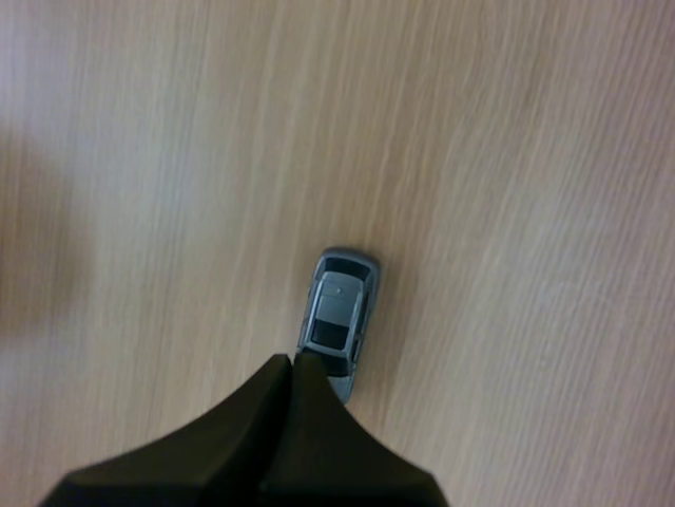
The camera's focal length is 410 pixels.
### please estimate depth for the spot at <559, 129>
15.2 cm.

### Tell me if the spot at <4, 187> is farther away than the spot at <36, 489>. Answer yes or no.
No.

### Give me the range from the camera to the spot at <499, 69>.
15.0 cm.

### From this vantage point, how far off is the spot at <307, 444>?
6.6 cm.

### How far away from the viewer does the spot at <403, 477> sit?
5.2 cm.

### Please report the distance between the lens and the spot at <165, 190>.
17.0 cm.

